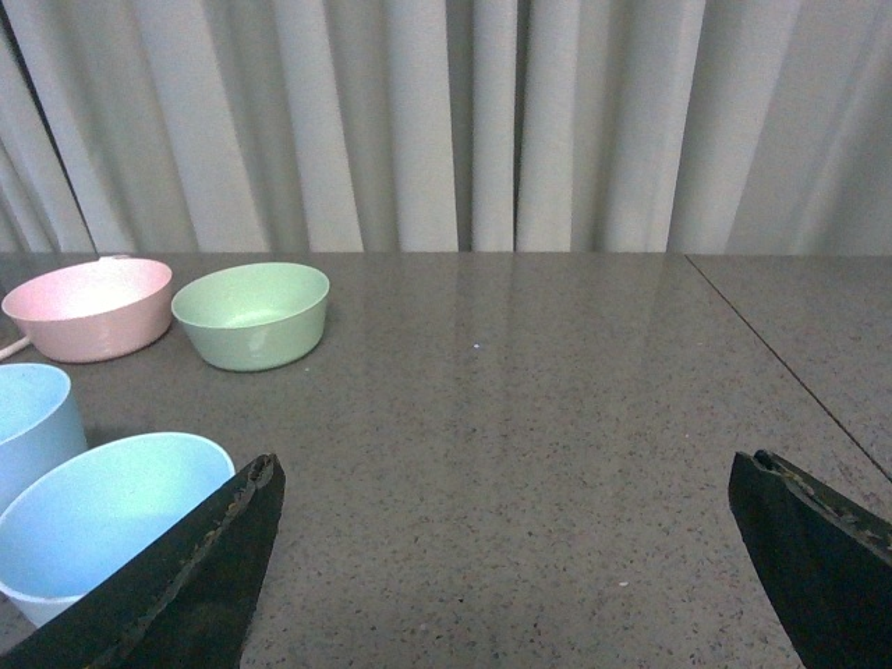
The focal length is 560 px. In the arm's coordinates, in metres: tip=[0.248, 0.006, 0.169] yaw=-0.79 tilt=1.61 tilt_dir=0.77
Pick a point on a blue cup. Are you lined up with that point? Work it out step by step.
Blue cup: pixel (42, 431)
Going straight down, the gripper lands: below the image
Offset right in the image ≈ -0.186 m
Offset up in the image ≈ 0.115 m
Image right, in the arm's axes = (cos(yaw), sin(yaw)) = (cos(-0.79), sin(-0.79)) = (0.704, -0.710)
Image up, in the arm's axes = (-sin(yaw), cos(yaw)) = (0.710, 0.704)
Move = offset right × image right + offset up × image up = -0.186 × (0.704, -0.710) + 0.115 × (0.710, 0.704) = (-0.049, 0.213) m
Goal = tip + move = (0.248, 0.006) + (-0.049, 0.213) = (0.199, 0.219) m
Length of the move = √((-0.049)² + 0.213²) = 0.219 m
Lined up (within 0.02 m)? 0.219 ≥ 0.02, so no
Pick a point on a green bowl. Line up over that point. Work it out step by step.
Green bowl: pixel (280, 324)
Going straight down, the gripper lands: below the image
Offset right in the image ≈ -0.129 m
Offset up in the image ≈ 0.274 m
Image right, in the arm's axes = (cos(yaw), sin(yaw)) = (cos(-0.79), sin(-0.79)) = (0.704, -0.710)
Image up, in the arm's axes = (-sin(yaw), cos(yaw)) = (0.710, 0.704)
Move = offset right × image right + offset up × image up = -0.129 × (0.704, -0.710) + 0.274 × (0.710, 0.704) = (0.104, 0.284) m
Goal = tip + move = (0.248, 0.006) + (0.104, 0.284) = (0.352, 0.290) m
Length of the move = √(0.104² + 0.284²) = 0.302 m
Lined up to begin with (within 0.02 m)? 0.302 ≥ 0.02, so no
